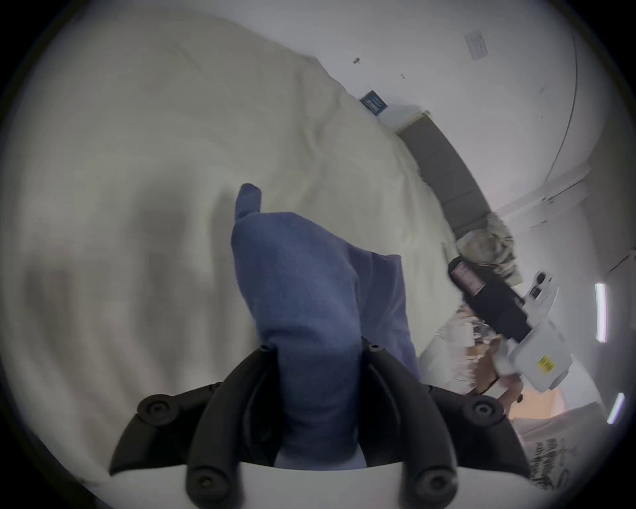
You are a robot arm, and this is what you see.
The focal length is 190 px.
Comparing the spot at (317, 193) and the spot at (308, 332), the smaller distance from the camera belongs to the spot at (308, 332).
In the comparison between the spot at (276, 101) and the spot at (200, 147), the closer to the camera is the spot at (200, 147).
Out of the spot at (198, 170) and the spot at (296, 377), closest to the camera is the spot at (296, 377).
As the crow flies, the spot at (317, 193) to the spot at (296, 377) is 185 millimetres.
The segment joining the spot at (198, 170) and the spot at (447, 121) has a length of 1693 millimetres.
The scene depth at the spot at (447, 121) is 986 millimetres.
